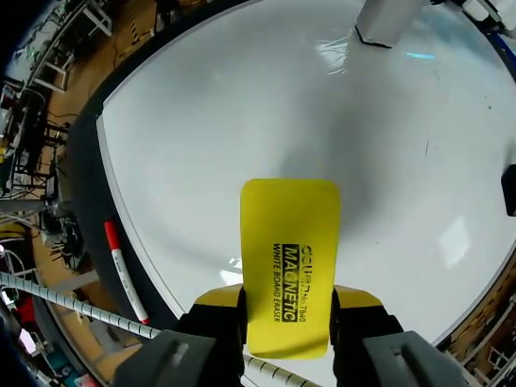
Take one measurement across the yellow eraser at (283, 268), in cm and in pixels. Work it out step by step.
Actual size ≈ 4.8 cm
Opposite edges: (243, 268), (334, 268)
Size in pixels = 334 - 243 = 91 px
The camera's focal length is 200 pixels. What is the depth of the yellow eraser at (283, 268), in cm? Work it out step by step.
Depth = focal length * actual size / size in pixels = 200 * 4.8 / 91 = 10.5 cm
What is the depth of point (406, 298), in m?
0.18
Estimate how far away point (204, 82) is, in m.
0.18
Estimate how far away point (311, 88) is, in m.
0.18
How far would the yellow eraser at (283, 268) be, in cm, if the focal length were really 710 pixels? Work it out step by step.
Depth = focal length * actual size / size in pixels = 710 * 4.8 / 91 = 37.5 cm
